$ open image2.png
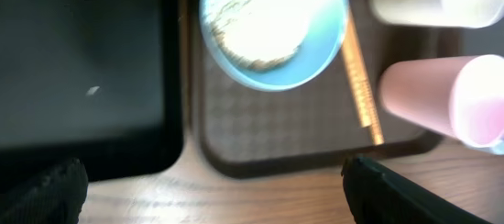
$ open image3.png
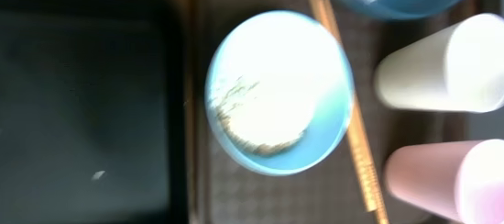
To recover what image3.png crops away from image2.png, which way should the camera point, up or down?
down
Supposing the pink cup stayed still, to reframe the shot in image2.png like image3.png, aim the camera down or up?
up
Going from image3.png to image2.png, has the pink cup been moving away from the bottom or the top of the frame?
the bottom
